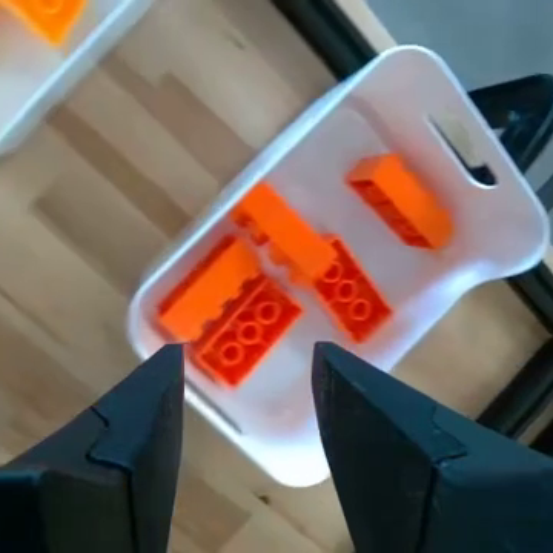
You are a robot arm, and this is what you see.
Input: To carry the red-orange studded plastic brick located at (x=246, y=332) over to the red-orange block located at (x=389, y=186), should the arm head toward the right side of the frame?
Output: yes
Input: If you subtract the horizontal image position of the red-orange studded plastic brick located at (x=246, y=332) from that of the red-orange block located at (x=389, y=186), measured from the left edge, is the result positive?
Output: yes
